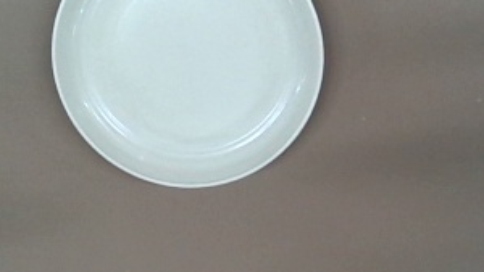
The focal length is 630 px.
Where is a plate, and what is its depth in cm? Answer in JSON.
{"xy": [187, 36], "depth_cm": 47.0}
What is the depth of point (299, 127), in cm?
47.4
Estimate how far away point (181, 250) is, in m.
0.534
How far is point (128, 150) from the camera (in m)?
0.490
